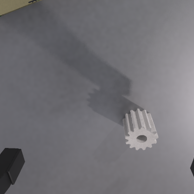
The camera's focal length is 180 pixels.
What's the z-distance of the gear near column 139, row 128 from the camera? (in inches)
Estimated at 4.6 in.

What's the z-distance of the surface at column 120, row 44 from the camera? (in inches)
Estimated at 4.2 in.

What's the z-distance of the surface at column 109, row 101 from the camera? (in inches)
Estimated at 5.0 in.

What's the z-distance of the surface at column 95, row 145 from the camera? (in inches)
Estimated at 6.0 in.

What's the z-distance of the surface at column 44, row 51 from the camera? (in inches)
Estimated at 4.4 in.

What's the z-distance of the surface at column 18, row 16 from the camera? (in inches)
Estimated at 4.0 in.

